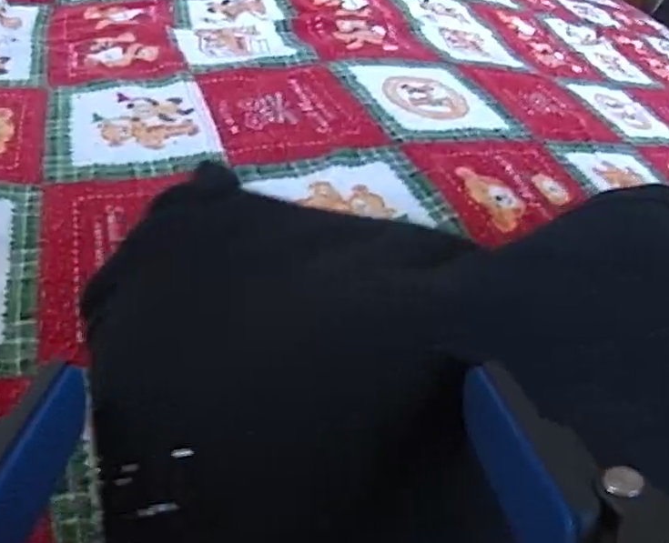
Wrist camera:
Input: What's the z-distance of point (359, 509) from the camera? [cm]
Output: 12.2 centimetres
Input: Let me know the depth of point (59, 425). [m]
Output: 0.095 metres
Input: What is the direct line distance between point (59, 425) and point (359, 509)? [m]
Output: 0.069 metres
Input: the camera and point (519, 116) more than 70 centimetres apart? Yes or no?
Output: no
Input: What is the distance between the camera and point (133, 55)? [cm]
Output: 29.9 centimetres
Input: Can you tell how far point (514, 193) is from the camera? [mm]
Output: 254 millimetres
